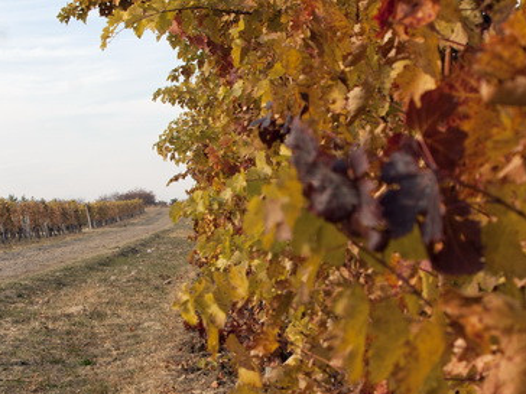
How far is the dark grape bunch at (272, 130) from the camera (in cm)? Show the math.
Edges: (262, 116), (282, 143)
Physical size ≈ 12.3 cm
Apparent size = √((282 − 262)² + (143 − 116)²) = 34 px
Focal length ≈ 770 px
Depth = focal length × physical size / apparent size = 770 × 12.3 / 34 = 278.6 cm
